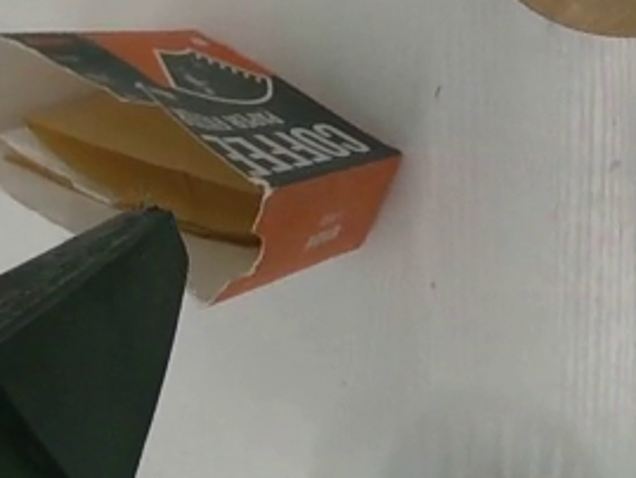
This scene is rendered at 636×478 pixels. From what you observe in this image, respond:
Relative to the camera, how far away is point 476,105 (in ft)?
1.37

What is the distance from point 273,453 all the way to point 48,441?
0.40m

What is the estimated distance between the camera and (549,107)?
402mm

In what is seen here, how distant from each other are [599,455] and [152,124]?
0.798ft

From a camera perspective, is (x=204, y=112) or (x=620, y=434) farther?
(x=620, y=434)

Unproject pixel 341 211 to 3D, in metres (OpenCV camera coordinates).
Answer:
(0.011, -0.012, 0.396)

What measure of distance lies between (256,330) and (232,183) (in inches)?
4.96

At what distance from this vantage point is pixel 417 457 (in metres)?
0.46

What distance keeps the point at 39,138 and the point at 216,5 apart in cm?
12.8

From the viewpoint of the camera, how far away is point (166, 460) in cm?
52.8

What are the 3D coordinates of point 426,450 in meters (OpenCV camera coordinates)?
(0.053, 0.101, 0.458)

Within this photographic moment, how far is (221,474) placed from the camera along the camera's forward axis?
1.685 feet

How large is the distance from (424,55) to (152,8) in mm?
153

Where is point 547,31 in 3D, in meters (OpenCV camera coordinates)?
(0.102, -0.092, 0.397)

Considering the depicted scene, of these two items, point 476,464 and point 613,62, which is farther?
point 476,464

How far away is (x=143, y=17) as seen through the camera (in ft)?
1.61

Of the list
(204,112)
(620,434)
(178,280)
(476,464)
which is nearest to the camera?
(178,280)

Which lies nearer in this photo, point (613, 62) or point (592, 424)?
point (613, 62)

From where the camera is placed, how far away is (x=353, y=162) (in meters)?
0.39

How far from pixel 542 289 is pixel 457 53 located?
11.5cm

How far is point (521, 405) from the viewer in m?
0.43

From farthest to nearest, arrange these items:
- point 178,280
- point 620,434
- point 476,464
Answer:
point 476,464 → point 620,434 → point 178,280

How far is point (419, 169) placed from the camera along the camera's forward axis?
0.43m
